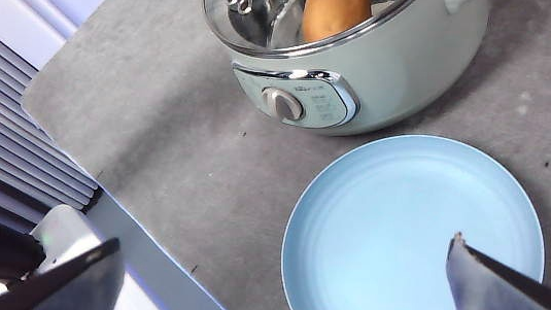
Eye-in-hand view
When listing objects in order starting from the image's left edge, does the potato come before or after the gripper?
Answer:
After.
To approach the potato from its side facing away from the gripper, should you come in from the left or right, in the camera's view?
Answer:
Right.
